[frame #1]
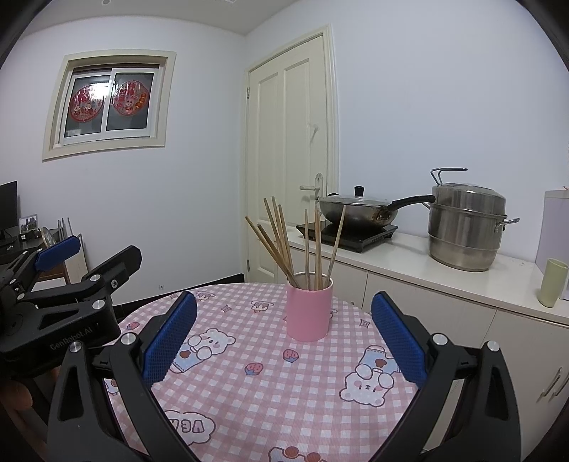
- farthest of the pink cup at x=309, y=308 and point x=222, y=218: Point x=222, y=218.
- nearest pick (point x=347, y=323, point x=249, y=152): Point x=347, y=323.
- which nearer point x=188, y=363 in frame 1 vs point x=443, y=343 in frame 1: Point x=443, y=343 in frame 1.
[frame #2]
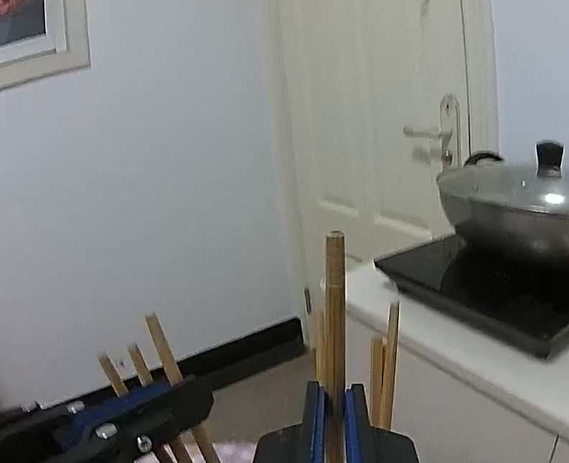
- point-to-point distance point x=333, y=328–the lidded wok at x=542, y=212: 39.5 cm.
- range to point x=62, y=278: 143.6 cm.
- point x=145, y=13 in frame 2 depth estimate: 137.7 cm.
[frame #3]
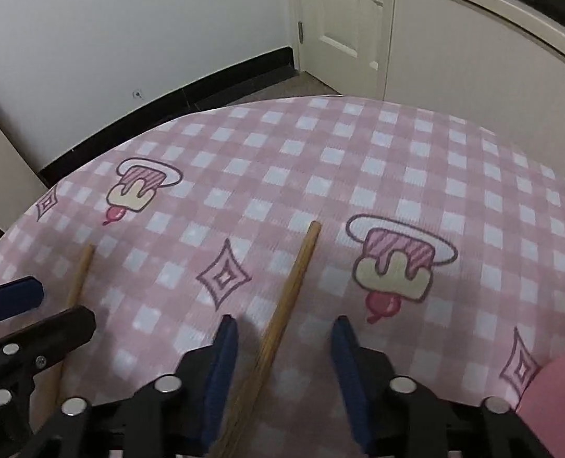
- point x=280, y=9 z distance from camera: 125.5 cm.
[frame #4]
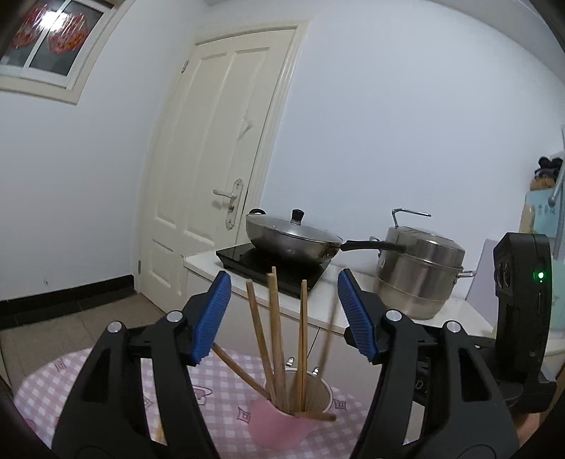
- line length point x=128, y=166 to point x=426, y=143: 172.5 cm.
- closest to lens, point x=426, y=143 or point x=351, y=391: Point x=351, y=391.
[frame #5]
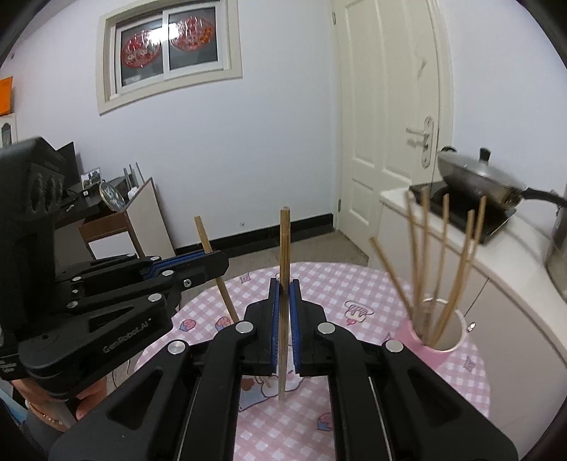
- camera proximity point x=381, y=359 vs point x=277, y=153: Point x=381, y=359.
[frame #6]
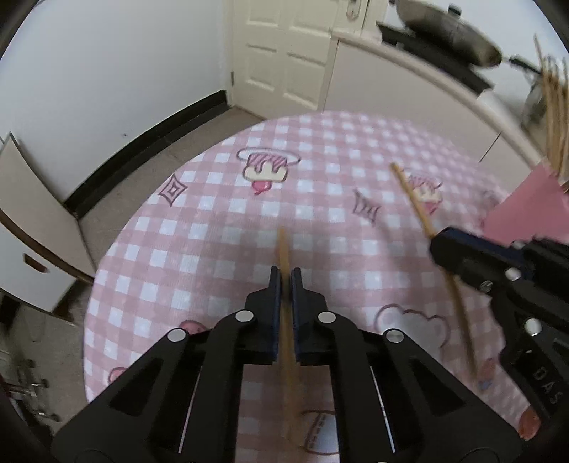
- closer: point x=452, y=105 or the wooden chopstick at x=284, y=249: The wooden chopstick at x=284, y=249.
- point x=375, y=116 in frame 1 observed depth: 90.2 cm.
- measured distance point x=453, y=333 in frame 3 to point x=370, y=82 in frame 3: 123.1 cm.
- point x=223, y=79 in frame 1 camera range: 152.5 cm.
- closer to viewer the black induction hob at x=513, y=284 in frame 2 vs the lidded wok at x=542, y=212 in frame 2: The lidded wok.
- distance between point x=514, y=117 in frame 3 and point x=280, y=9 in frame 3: 136.7 cm.
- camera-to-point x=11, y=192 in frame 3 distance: 81.2 cm.
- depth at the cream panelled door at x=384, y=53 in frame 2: 107.8 cm.
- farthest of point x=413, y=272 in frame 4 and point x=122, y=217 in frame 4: Point x=122, y=217 in frame 4.
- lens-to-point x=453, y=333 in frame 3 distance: 11.5 cm.
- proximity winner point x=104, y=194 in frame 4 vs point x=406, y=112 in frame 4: Point x=406, y=112 in frame 4.
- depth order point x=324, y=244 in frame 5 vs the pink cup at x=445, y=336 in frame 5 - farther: Point x=324, y=244 in frame 5.
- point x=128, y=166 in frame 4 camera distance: 117.7 cm.
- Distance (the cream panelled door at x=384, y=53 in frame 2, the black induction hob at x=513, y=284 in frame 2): 79.9 cm.
